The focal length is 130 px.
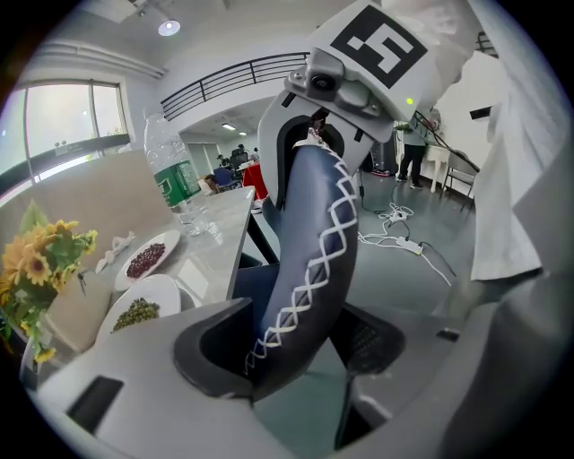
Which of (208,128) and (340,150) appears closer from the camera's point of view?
(340,150)

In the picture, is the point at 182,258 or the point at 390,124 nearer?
the point at 390,124

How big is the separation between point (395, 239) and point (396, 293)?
55.5 cm

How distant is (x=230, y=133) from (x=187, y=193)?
6.22m

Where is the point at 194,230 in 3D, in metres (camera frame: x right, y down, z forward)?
(-0.167, 0.002, 0.209)

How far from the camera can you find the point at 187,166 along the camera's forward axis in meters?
0.17

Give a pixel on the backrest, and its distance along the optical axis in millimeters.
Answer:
(309, 261), 51 millimeters

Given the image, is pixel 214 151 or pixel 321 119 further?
pixel 214 151

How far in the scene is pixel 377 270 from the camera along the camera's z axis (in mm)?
911

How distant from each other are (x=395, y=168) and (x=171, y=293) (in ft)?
11.86

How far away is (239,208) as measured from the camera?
28.1 cm

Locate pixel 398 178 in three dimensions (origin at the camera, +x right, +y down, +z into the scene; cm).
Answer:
(220.6, -103.5, 222.7)

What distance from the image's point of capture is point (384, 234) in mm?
1171

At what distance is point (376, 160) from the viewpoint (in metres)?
2.45

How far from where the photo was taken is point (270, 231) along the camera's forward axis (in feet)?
5.20

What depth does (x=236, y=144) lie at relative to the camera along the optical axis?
4.79 meters

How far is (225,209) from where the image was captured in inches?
11.74

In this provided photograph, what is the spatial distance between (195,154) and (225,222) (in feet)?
19.21
